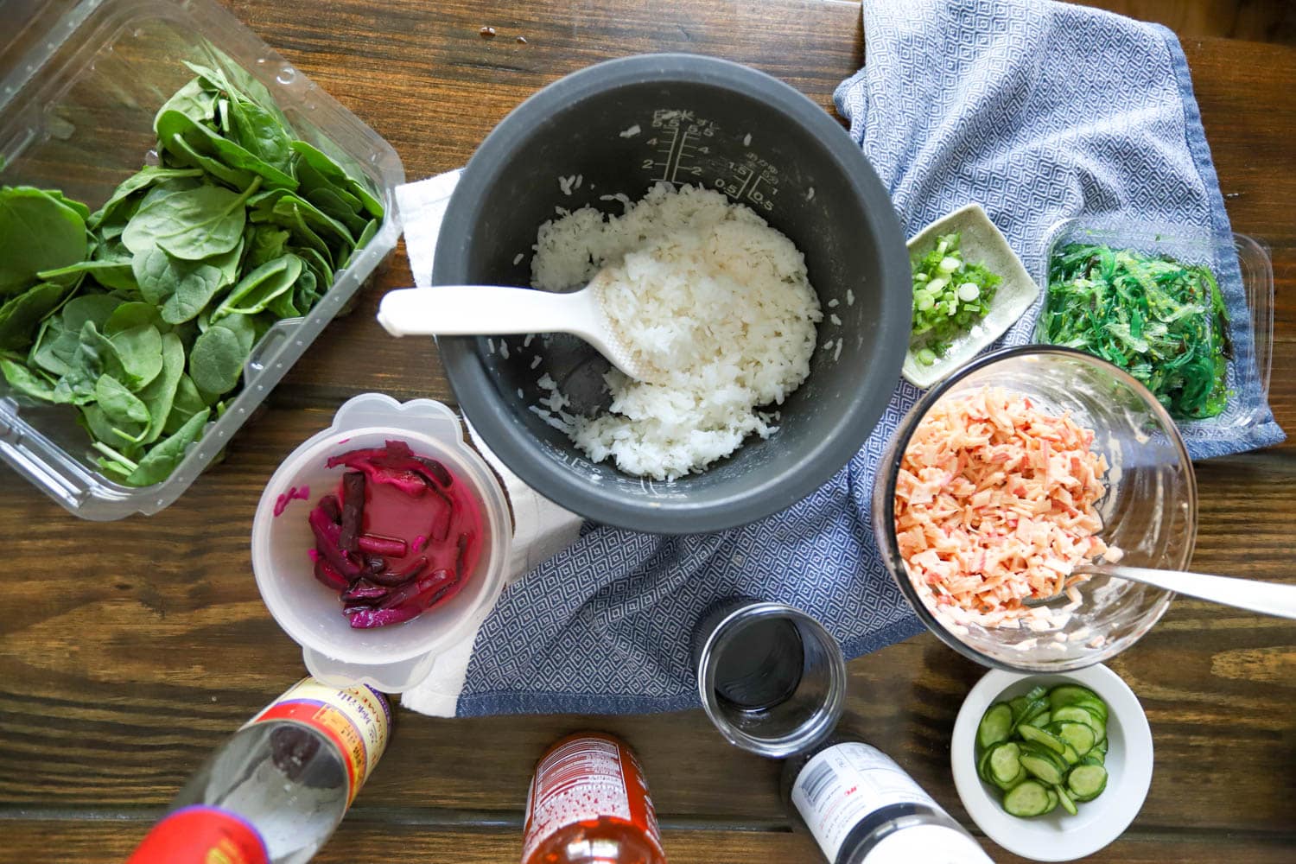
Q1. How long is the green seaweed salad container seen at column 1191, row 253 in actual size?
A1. 15.1 centimetres.

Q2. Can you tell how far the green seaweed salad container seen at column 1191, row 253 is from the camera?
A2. 61.2 centimetres.

